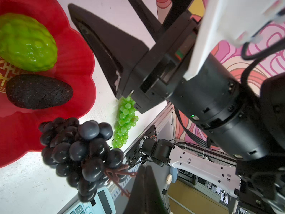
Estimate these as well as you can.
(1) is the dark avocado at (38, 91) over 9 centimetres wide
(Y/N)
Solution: N.
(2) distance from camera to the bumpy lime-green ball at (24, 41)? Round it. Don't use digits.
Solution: Sixteen centimetres.
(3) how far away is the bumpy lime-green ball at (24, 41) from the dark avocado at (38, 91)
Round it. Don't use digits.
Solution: Seven centimetres.
